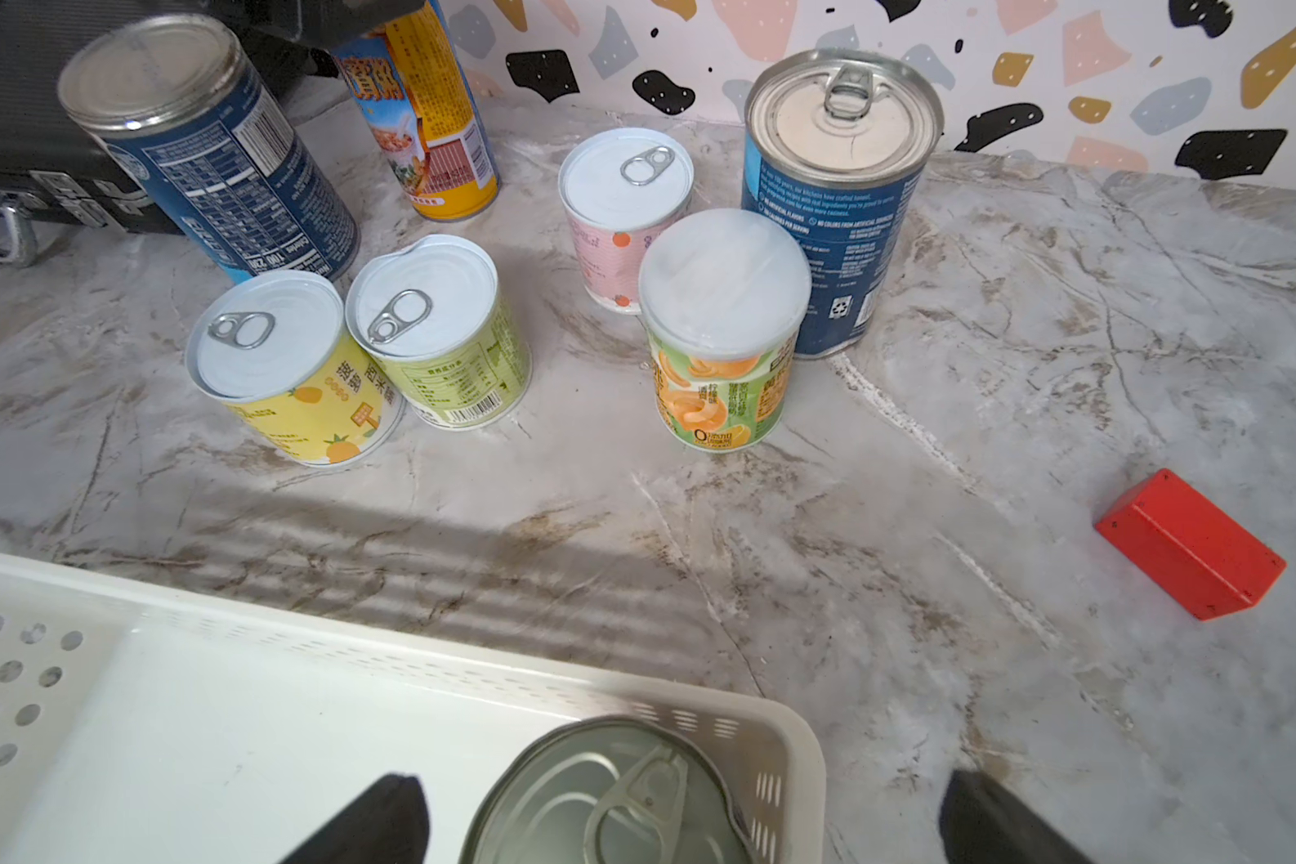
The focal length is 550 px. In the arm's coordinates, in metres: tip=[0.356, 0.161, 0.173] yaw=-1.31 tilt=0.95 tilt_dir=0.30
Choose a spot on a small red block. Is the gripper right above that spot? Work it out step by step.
Small red block: at (1213, 566)
Going straight down, the gripper lands at: (701, 801)
Error right in the image ≈ 0.219 m
Error up in the image ≈ 0.085 m
Image right, in the arm's axes = (cos(yaw), sin(yaw)) = (cos(-1.31), sin(-1.31)) = (0.258, -0.966)
Image up, in the arm's axes = (-sin(yaw), cos(yaw)) = (0.966, 0.258)
Move = error right × image right + error up × image up = 0.219 × (0.258, -0.966) + 0.085 × (0.966, 0.258) = (0.139, -0.190) m
Target = tip + move = (0.356, 0.161) + (0.139, -0.190) = (0.495, -0.029) m
Length of the move = √(0.139² + (-0.190)²) = 0.235 m
Lined up (within 0.02 m)? 0.235 ≥ 0.02, so no
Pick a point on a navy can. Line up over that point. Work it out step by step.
Navy can: at (162, 90)
Going straight down, the gripper lands at: (701, 801)
Error right in the image ≈ -0.262 m
Error up in the image ≈ 0.283 m
Image right, in the arm's axes = (cos(yaw), sin(yaw)) = (cos(-1.31), sin(-1.31)) = (0.258, -0.966)
Image up, in the arm's axes = (-sin(yaw), cos(yaw)) = (0.966, 0.258)
Move = error right × image right + error up × image up = -0.262 × (0.258, -0.966) + 0.283 × (0.966, 0.258) = (0.206, 0.326) m
Target = tip + move = (0.356, 0.161) + (0.206, 0.326) = (0.562, 0.487) m
Length of the move = √(0.206² + 0.326²) = 0.386 m
Lined up before the move (within 0.02 m)? 0.386 ≥ 0.02, so no
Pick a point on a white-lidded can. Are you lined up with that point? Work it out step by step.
White-lidded can: at (429, 318)
Going straight down, the gripper lands at: (701, 801)
Error right in the image ≈ -0.133 m
Error up in the image ≈ 0.192 m
Image right, in the arm's axes = (cos(yaw), sin(yaw)) = (cos(-1.31), sin(-1.31)) = (0.258, -0.966)
Image up, in the arm's axes = (-sin(yaw), cos(yaw)) = (0.966, 0.258)
Move = error right × image right + error up × image up = -0.133 × (0.258, -0.966) + 0.192 × (0.966, 0.258) = (0.151, 0.178) m
Target = tip + move = (0.356, 0.161) + (0.151, 0.178) = (0.507, 0.339) m
Length of the move = √(0.151² + 0.178²) = 0.233 m
Lined up (within 0.02 m)? 0.233 ≥ 0.02, so no
